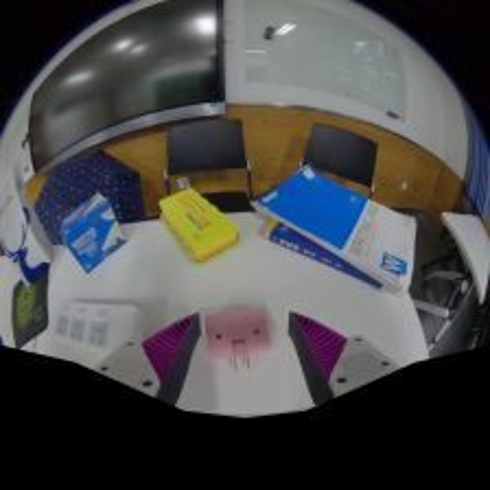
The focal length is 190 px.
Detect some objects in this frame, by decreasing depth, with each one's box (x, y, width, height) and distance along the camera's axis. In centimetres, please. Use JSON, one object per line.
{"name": "black chair", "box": [164, 120, 90, 92], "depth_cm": 90.9}
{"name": "black chair", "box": [300, 122, 78, 75], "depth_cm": 89.7}
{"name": "dark blue book", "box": [265, 221, 118, 68], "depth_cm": 30.8}
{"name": "yellow case", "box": [160, 188, 78, 74], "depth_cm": 29.0}
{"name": "blue and white book", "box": [254, 166, 162, 129], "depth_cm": 27.5}
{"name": "blue and white box", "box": [61, 192, 66, 81], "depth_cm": 24.4}
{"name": "pink plug adapter", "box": [206, 308, 65, 62], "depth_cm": 17.0}

